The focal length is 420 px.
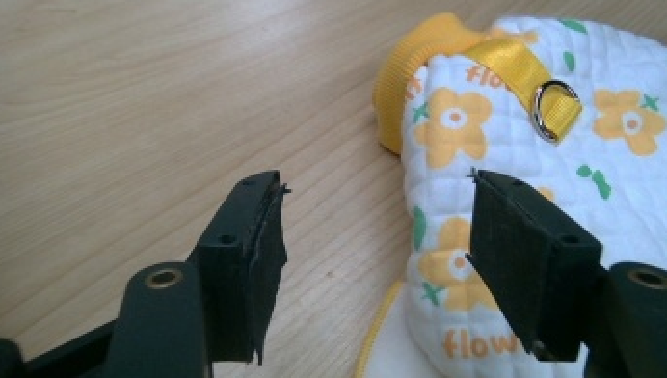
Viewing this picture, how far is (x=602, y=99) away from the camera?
0.167 m

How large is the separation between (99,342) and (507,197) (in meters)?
0.073

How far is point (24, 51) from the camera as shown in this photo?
22.3cm

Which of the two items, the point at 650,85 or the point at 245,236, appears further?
the point at 650,85

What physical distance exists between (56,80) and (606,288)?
0.248 meters

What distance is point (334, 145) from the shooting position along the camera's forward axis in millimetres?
203

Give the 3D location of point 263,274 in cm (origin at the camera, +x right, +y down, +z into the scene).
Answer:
(-1.4, 1.7, 8.4)

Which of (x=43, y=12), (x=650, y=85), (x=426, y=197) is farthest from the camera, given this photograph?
(x=43, y=12)

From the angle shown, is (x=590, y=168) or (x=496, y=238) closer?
(x=496, y=238)

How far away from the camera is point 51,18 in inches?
9.38

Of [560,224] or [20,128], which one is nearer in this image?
[560,224]

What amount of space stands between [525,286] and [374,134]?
0.144m

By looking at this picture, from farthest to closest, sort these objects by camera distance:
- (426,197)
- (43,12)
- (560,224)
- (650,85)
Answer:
(43,12) > (650,85) > (426,197) > (560,224)

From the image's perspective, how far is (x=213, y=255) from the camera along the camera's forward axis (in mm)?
73

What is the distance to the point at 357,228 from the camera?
0.180 m

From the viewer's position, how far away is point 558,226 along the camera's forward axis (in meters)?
0.067

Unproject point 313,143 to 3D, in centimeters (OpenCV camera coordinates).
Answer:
(-1.0, -2.2, 20.2)

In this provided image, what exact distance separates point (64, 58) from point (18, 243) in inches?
4.29

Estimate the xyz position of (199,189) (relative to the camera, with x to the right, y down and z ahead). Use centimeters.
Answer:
(-5.9, 0.0, 18.5)

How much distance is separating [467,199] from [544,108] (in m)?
0.050

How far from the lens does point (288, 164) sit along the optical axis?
0.195m

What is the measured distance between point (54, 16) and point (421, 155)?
23.2cm

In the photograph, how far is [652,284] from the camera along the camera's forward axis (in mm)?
60
